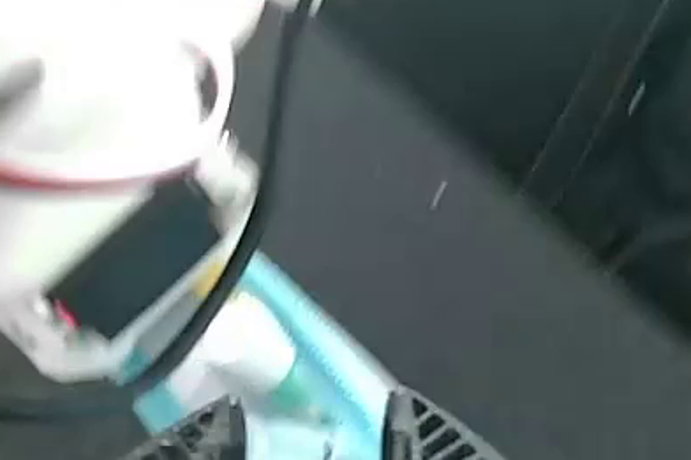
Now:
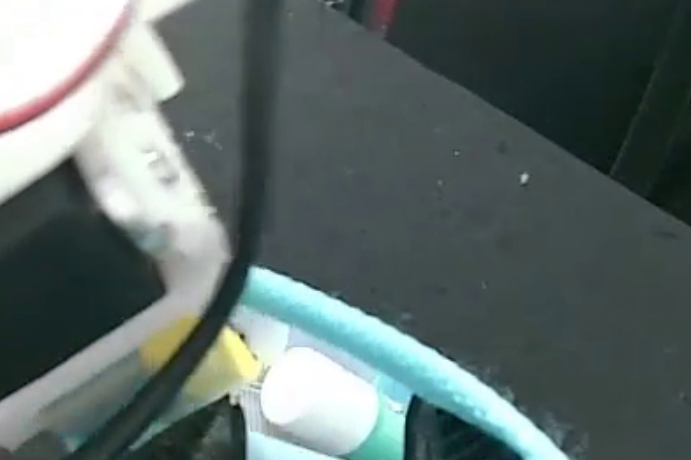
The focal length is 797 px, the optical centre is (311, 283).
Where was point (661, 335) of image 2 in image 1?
[539, 356]
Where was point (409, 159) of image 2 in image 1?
[335, 167]
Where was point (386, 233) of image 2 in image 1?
[305, 240]
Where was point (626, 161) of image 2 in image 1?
[542, 169]
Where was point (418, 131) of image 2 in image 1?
[347, 138]
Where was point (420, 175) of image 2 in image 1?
[343, 183]
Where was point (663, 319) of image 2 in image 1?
[543, 341]
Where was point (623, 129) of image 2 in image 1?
[542, 143]
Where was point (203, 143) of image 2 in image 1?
hidden
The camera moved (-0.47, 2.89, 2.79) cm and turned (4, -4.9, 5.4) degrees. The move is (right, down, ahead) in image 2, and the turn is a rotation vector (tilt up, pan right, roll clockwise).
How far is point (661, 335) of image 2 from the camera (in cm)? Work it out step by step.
Match in image 1: (539, 356)
Lens distortion: small
With the camera's turn undone = (539, 356) rotated by (-4, 4.9, -5.4) degrees = (626, 390)
Parallax in y = 390 - 335 = 55 px
Pixels from centre = 390 - 283 = 107 px
Depth = (focal length * move down - pixels from centre * move ahead) / parallax = (797 * 2.89 - 107 * 2.79) / 55 = (2303.33 - 298.53) / 55 = 2004.8 / 55 = 36.5 cm
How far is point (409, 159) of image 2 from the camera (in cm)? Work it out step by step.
Match in image 1: (335, 167)
Lens distortion: small
With the camera's turn undone = (335, 167) rotated by (-4, 4.9, -5.4) degrees = (395, 218)
Parallax in y = 218 - 159 = 59 px
Pixels from centre = 218 - 283 = -65 px
Depth = (focal length * move down - pixels from centre * move ahead) / parallax = (797 * 2.89 - (-65) * 2.79) / 59 = (2303.33 - (-181.35)) / 59 = 2484.68 / 59 = 42.1 cm
